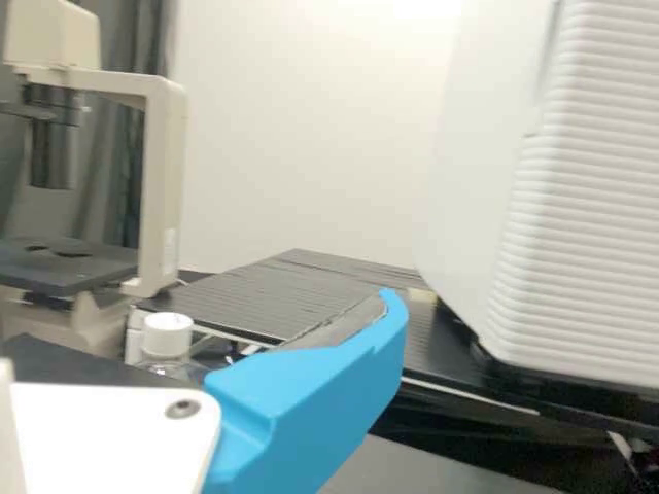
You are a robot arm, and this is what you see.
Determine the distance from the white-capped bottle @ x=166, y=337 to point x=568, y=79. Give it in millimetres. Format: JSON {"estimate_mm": 364}
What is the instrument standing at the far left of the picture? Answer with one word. Microscope
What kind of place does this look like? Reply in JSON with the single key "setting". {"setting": "laboratory"}
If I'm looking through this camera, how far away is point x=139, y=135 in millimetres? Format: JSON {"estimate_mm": 1214}
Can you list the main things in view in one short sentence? I can see a microscope, a bottle with a white cap, a large white ribbed machine, a dark ridged surface and a blue and white gripper.
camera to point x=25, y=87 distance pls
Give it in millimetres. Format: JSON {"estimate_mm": 465}
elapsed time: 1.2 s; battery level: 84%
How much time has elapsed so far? 1.2 seconds
